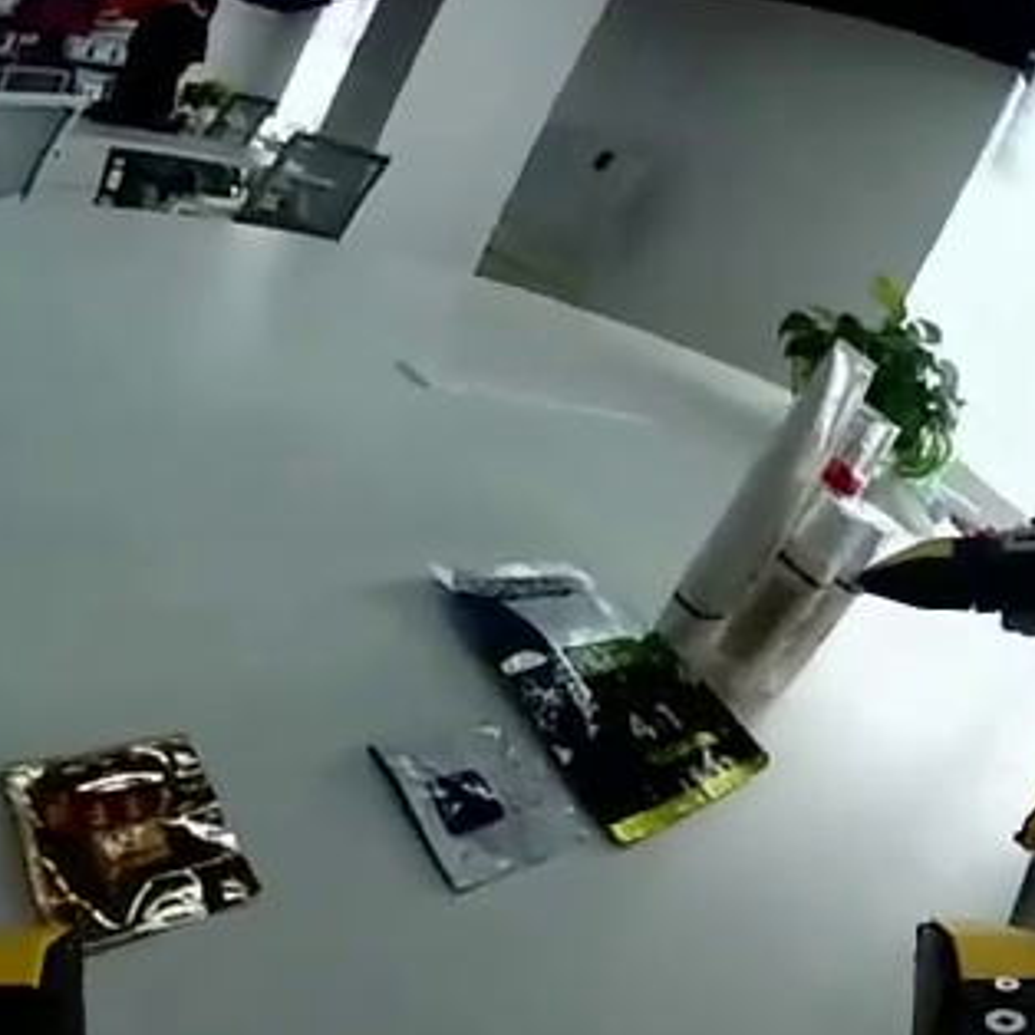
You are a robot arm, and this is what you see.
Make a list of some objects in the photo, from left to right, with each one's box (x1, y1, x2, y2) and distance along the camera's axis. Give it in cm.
1. gold foil packet: [0, 735, 260, 949], 17.0 cm
2. black mesh chair: [204, 92, 277, 145], 279.4 cm
3. black mesh chair: [237, 135, 389, 241], 187.9 cm
4. small silver packet: [369, 725, 590, 893], 23.5 cm
5. black yellow pouch: [435, 564, 768, 844], 29.5 cm
6. green potted plant: [778, 277, 962, 478], 99.2 cm
7. clear plastic bottle: [821, 402, 900, 501], 33.0 cm

